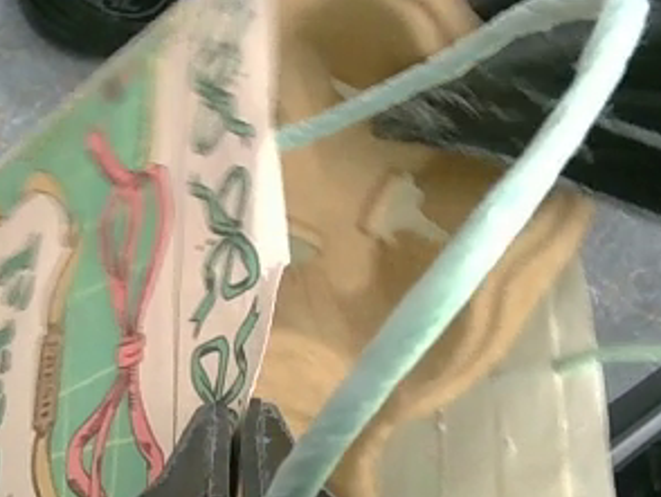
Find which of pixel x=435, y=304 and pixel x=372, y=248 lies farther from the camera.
pixel x=372, y=248

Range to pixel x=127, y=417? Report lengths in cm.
about 17.4 cm

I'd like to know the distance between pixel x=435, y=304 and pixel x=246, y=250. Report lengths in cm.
about 8.1 cm

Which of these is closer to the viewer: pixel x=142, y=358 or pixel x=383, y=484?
pixel x=142, y=358

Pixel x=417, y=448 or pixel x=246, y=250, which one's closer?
pixel x=246, y=250

